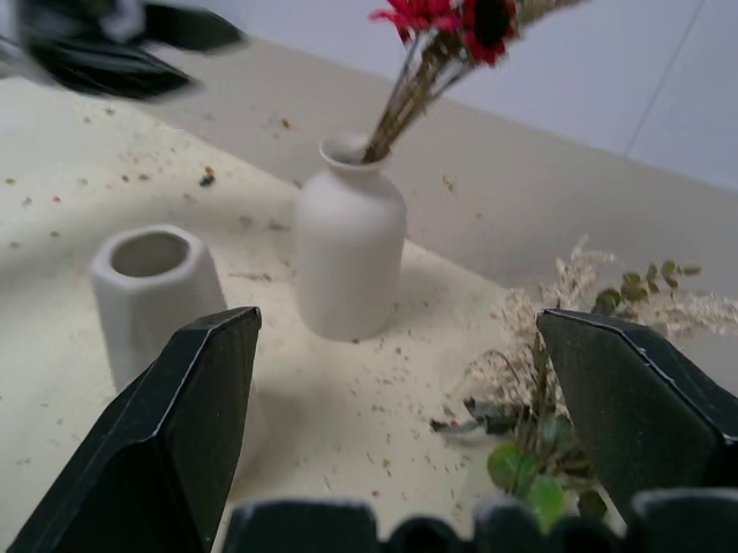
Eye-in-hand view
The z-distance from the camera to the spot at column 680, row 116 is 595mm.
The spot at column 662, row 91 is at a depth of 592mm.
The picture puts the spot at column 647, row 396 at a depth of 69mm.
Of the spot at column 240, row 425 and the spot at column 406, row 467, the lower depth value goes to the spot at column 240, row 425.
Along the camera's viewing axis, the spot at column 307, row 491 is 259mm out.
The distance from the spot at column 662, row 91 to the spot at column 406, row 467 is 595mm.
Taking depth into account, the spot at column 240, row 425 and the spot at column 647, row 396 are 69mm apart.
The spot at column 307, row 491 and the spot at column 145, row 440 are 226mm apart.
